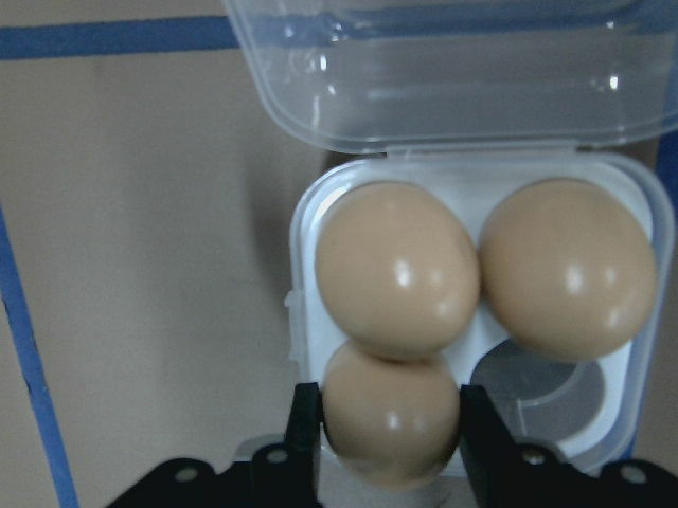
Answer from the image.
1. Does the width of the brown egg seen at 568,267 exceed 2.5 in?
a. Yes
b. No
b
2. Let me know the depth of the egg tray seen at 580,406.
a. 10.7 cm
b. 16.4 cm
b
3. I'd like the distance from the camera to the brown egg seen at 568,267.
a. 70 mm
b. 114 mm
b
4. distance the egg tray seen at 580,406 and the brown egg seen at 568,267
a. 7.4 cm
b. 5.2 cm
a
